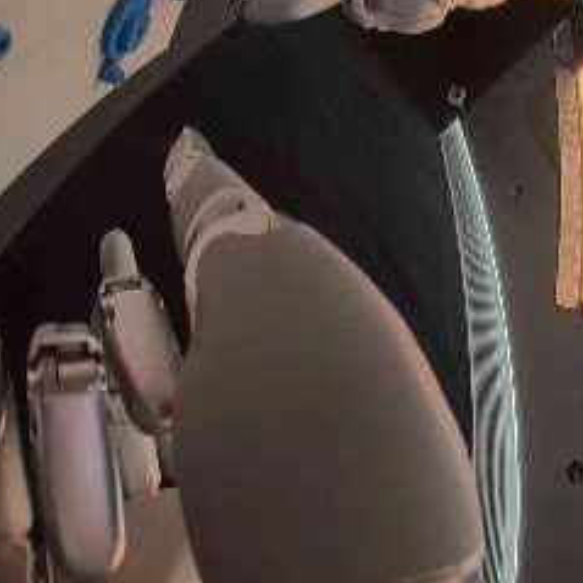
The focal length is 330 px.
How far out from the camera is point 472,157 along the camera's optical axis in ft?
8.349

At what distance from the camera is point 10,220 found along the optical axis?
253mm

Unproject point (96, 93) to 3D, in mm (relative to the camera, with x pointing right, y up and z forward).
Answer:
(-194, 169, 279)

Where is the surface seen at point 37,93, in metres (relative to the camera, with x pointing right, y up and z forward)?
(-0.180, 0.121, 0.178)

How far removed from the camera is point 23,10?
11.6cm

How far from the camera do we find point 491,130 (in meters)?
2.440

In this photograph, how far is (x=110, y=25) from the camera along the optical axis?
0.218m

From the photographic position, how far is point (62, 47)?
0.176 metres

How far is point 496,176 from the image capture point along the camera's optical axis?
2234 mm

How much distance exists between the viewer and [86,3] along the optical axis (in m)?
0.173

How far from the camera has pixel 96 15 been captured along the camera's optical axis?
196 mm
